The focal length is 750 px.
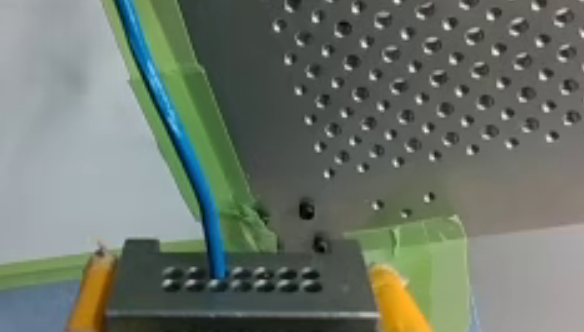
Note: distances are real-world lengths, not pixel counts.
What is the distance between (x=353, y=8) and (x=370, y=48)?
0.076 ft

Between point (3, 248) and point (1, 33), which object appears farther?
point (3, 248)

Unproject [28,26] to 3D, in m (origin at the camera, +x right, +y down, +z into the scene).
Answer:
(-0.142, -0.075, 0.396)

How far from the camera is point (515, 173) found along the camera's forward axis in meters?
0.431

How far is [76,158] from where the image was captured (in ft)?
1.486

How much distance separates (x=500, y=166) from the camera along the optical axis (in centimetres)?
42.8

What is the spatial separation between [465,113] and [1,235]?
320mm

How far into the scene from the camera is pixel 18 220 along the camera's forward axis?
0.497 metres

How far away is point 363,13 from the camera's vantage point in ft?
1.226

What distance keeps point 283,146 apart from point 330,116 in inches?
1.37

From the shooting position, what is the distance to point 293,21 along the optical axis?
0.379m

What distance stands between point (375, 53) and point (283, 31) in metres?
0.048

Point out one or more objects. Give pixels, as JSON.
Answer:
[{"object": "connector", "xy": [243, 288]}]

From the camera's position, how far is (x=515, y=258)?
0.658 metres

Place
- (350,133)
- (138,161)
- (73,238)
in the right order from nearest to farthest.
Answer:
(350,133) < (138,161) < (73,238)

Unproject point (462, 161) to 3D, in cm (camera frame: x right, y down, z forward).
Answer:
(9.5, -0.3, 42.8)

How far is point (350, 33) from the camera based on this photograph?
38.1 centimetres

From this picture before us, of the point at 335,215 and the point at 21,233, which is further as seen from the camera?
the point at 21,233
